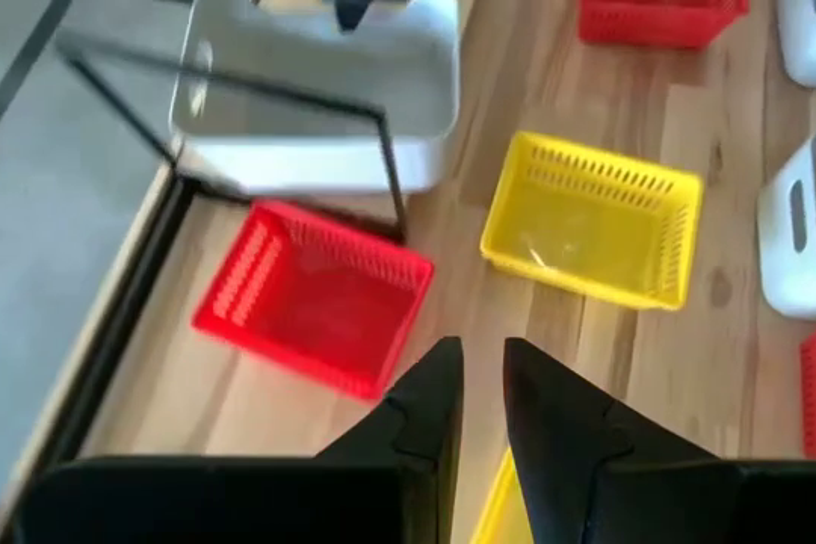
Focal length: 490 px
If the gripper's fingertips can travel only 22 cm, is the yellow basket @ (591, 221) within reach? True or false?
False
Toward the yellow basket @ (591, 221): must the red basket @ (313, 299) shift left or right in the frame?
Right
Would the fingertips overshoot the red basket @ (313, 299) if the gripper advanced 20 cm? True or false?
False
